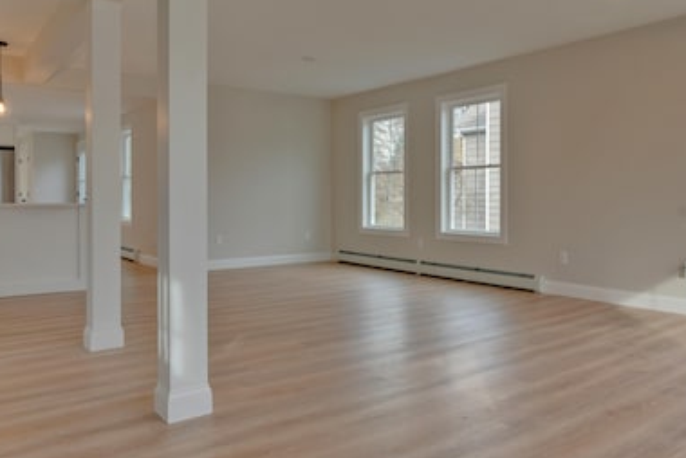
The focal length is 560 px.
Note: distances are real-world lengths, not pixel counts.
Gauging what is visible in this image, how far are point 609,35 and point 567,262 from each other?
234 centimetres

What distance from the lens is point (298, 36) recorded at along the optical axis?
5.55 m

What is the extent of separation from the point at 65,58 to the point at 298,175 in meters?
3.94

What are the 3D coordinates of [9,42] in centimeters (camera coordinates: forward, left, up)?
(604, 347, 198)

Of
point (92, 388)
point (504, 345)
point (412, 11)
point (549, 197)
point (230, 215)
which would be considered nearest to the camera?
point (92, 388)

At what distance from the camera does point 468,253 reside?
686cm

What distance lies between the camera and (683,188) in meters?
4.72

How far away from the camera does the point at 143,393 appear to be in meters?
3.08

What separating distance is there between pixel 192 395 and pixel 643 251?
4.25 meters

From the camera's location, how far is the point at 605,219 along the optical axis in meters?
5.34

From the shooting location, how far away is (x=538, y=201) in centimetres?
598

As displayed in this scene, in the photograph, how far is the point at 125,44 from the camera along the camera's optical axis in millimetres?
6009

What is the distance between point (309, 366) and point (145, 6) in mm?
3378

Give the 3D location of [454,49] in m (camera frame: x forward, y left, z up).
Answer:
(5.90, -1.23, 1.97)

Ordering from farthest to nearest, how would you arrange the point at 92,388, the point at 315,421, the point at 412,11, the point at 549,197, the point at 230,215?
the point at 230,215, the point at 549,197, the point at 412,11, the point at 92,388, the point at 315,421

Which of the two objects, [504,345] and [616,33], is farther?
[616,33]

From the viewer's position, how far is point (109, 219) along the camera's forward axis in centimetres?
394

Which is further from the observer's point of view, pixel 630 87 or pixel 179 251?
pixel 630 87

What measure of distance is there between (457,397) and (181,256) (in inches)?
61.5

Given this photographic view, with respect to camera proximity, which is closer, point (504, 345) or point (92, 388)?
point (92, 388)

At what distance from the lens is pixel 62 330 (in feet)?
14.8

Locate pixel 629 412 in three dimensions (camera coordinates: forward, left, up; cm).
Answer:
(266, -140, -89)

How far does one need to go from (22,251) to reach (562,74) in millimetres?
5995
